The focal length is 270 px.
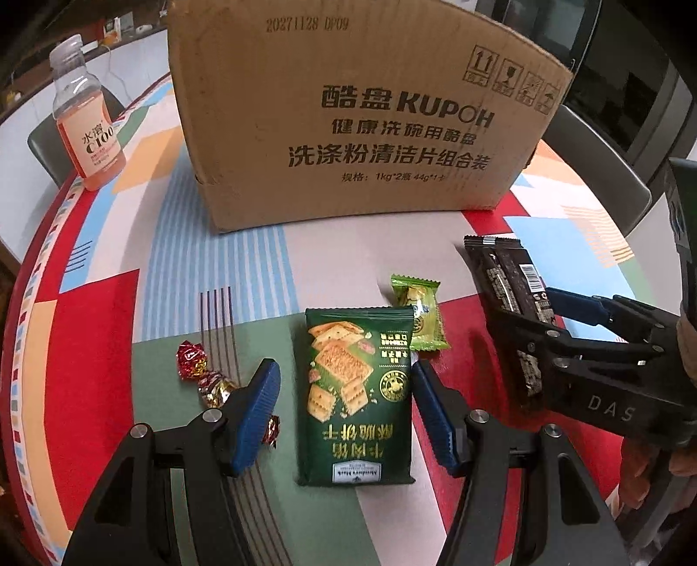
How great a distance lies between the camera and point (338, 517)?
9.4 centimetres

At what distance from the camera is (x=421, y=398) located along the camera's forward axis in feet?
0.324

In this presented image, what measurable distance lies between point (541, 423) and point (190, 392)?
206 millimetres

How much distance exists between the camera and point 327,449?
9.9 cm

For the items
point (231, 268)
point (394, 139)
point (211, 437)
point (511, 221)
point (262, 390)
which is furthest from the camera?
point (511, 221)

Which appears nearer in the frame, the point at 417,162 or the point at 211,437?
the point at 211,437

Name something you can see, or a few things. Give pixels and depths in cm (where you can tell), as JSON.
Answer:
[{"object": "small light green snack", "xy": [421, 318], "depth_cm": 13.2}, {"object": "tall cardboard box", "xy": [349, 109], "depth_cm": 10.5}, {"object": "orange drink bottle", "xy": [87, 126]}, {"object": "dark green cracker packet", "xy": [357, 392], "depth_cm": 10.8}]

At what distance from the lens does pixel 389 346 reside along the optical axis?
0.388 ft

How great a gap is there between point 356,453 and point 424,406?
35mm

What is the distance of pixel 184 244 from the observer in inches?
6.20

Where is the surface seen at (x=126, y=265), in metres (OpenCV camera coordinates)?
(-0.157, -0.022, 0.144)

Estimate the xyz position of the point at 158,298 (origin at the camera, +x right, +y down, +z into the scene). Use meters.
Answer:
(-0.115, 0.001, 0.136)

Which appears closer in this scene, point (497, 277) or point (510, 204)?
point (497, 277)

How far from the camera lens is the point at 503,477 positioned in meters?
0.048

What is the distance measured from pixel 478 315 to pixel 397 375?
78 mm

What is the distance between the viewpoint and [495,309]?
148 millimetres

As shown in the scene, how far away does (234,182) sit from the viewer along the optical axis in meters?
0.127
